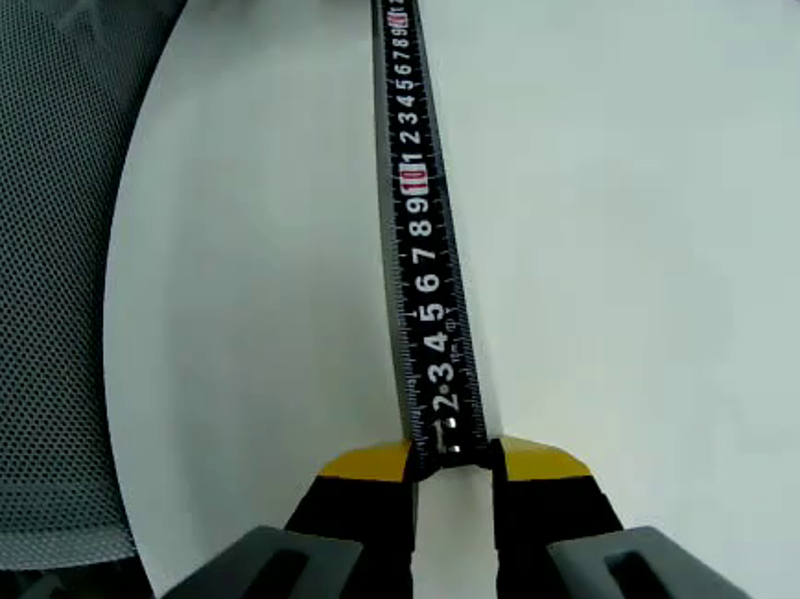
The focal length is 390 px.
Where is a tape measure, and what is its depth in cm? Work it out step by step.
Position in the image: (424, 284)
Endpoints: (384, 232), (452, 222)
Span in the image = √((452 − 384)² + (232 − 222)²) = 69 px
Physical span ≈ 2.4 cm
Distance from the camera = focal length × physical span / span in the image = 390 × 2.4 / 69 = 13.6 cm
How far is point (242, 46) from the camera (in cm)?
18.6
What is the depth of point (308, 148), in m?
0.162
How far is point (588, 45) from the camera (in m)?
0.183
